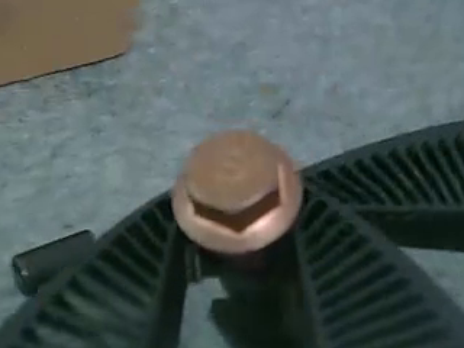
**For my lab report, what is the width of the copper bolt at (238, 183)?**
20 mm.

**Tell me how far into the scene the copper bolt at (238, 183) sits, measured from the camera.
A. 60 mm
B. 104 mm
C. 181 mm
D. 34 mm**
B

